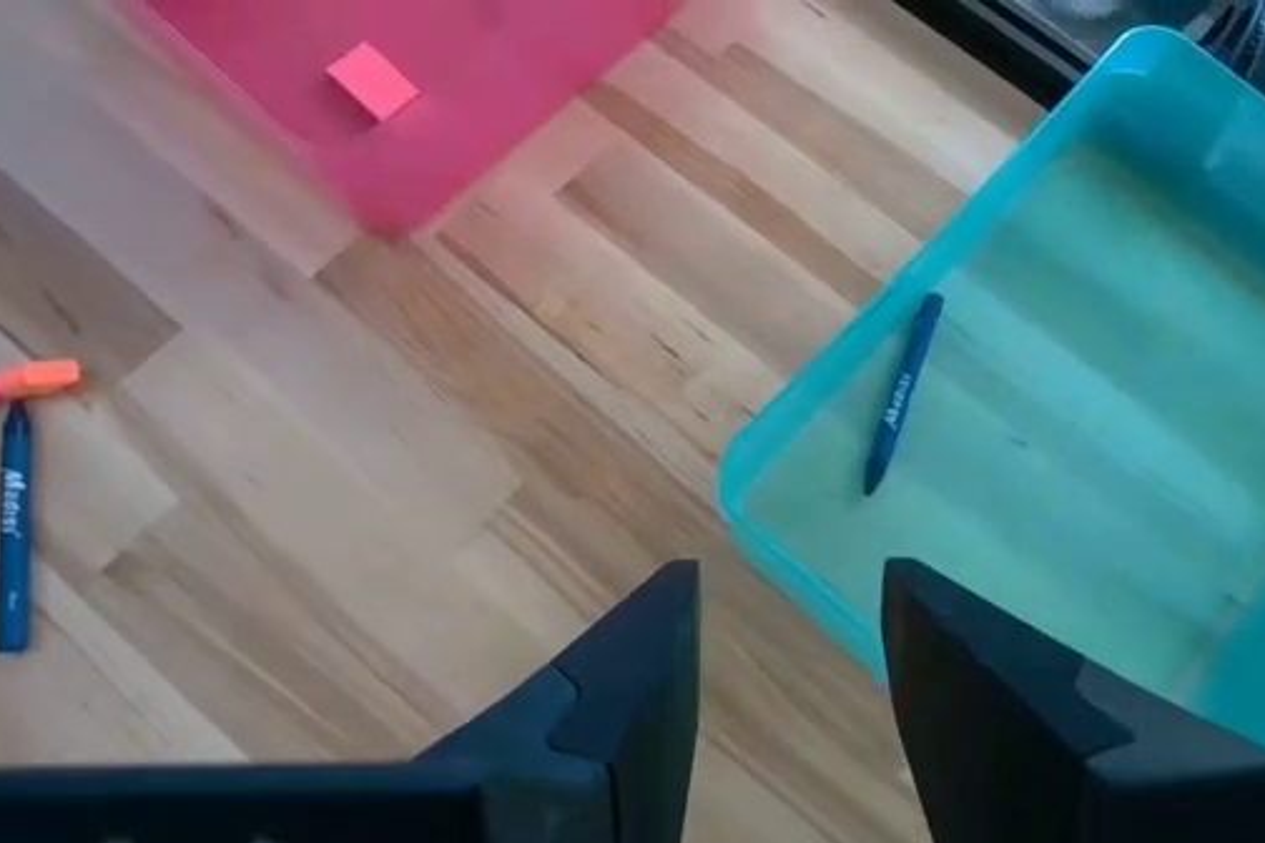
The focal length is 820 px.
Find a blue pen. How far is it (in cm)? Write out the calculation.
Location: (16, 427)
Opposite edges: (12, 651), (15, 402)
Size in pixels = √((15 − 12)² + (651 − 402)²) = 249 px
True size ≈ 8.8 cm
Depth = focal length × true size ÷ size in pixels = 820 × 8.8 ÷ 249 = 29.0 cm
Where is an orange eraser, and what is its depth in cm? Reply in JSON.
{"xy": [38, 377], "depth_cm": 28.9}
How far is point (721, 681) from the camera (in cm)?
28.8
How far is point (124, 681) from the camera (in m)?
0.269
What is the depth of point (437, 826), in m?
0.035
